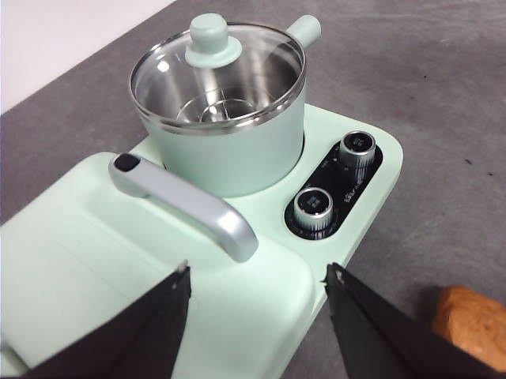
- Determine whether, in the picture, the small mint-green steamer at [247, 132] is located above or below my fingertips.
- above
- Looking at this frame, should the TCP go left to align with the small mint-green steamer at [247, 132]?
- yes
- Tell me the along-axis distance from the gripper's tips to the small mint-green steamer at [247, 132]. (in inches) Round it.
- roughly 7 inches
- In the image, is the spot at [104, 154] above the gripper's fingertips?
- yes
